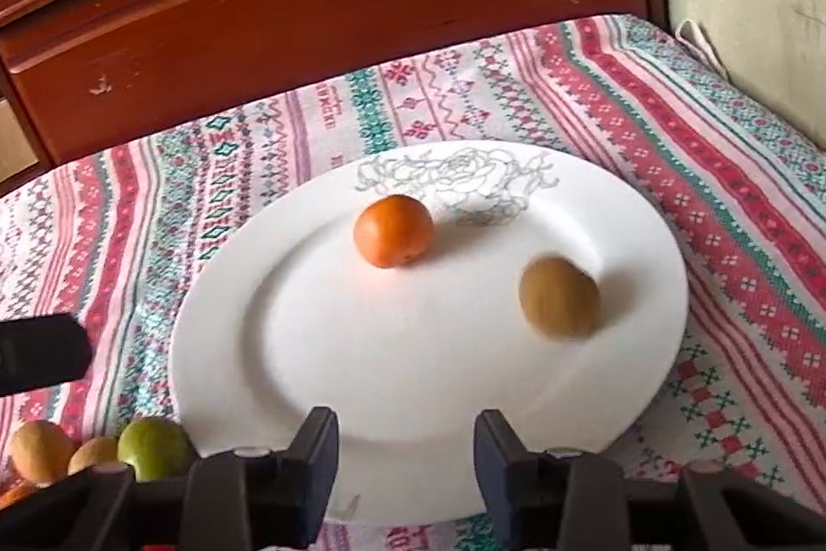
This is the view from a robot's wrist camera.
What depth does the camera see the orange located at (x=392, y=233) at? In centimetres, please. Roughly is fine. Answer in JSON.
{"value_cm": 27}
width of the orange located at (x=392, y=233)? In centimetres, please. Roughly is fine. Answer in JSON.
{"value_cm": 3}
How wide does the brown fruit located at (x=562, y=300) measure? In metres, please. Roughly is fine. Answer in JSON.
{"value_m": 0.03}
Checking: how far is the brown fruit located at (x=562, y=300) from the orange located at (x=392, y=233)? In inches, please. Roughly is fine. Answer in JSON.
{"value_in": 3}
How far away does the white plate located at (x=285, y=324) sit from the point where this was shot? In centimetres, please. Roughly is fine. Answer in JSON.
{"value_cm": 27}
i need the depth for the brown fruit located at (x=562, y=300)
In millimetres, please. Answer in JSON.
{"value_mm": 221}
